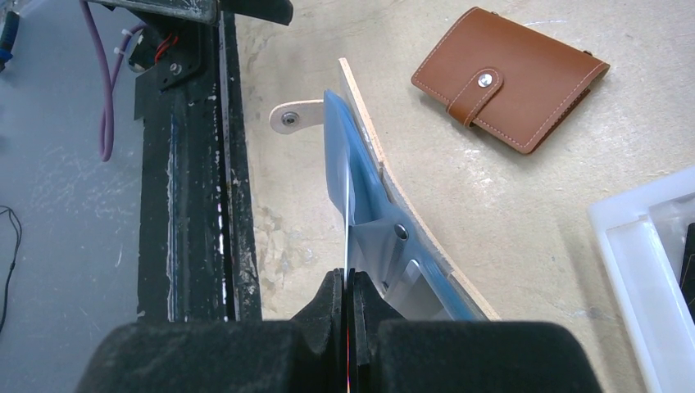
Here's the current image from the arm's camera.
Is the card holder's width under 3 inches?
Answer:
Nope
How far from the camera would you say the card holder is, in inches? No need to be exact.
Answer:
It's about 9 inches away.
